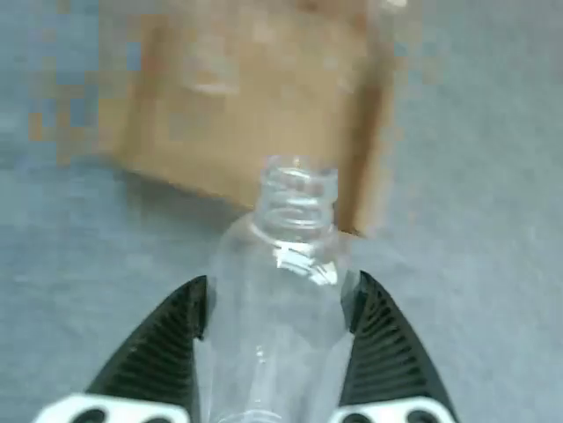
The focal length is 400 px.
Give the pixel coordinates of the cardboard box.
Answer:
(256, 115)

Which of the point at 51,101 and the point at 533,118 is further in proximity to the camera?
the point at 533,118

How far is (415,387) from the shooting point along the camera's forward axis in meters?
0.082

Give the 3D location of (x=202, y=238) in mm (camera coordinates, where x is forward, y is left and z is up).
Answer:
(253, 57, -17)

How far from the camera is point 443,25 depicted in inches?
11.34

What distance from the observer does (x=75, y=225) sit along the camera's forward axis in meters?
0.244

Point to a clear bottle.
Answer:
(280, 300)

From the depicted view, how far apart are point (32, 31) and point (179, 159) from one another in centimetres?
12.1

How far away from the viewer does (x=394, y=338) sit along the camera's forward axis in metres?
0.095

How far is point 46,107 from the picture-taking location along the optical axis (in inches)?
9.71

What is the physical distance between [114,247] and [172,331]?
170 millimetres

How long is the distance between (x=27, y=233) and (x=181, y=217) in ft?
0.297

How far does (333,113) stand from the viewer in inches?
10.66

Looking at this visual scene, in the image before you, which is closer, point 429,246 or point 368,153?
point 368,153

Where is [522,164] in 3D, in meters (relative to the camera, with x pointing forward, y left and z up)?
(0.289, -0.168, 0.035)

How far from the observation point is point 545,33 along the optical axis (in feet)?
0.983

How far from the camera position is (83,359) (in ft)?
0.776

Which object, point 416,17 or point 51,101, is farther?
point 416,17

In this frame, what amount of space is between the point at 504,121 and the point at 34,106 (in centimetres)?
31.7
